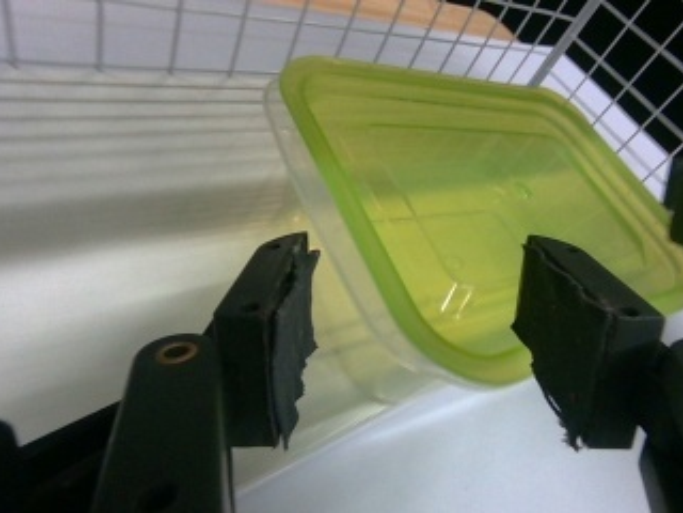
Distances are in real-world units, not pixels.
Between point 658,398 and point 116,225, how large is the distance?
143mm

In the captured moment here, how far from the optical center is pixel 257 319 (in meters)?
0.07

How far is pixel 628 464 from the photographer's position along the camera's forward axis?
7.07 inches

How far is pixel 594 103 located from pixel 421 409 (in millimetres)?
372

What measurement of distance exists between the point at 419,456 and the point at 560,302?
0.09 metres

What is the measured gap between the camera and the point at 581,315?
7.5cm

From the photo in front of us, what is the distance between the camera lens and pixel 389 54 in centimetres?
29.9

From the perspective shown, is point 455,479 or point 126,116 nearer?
point 455,479

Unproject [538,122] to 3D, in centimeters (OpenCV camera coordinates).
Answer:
(9.2, -6.2, 20.8)

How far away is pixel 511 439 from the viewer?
0.547ft

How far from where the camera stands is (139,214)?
0.492 feet

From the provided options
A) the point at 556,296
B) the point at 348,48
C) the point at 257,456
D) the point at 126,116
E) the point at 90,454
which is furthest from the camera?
the point at 348,48

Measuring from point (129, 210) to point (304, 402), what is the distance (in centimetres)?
8.0

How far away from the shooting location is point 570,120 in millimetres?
206

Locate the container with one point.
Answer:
[455,201]

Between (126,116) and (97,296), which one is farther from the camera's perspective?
(126,116)

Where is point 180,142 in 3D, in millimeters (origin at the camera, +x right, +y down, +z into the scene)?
(-59, -42, 174)

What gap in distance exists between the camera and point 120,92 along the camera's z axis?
0.18 meters
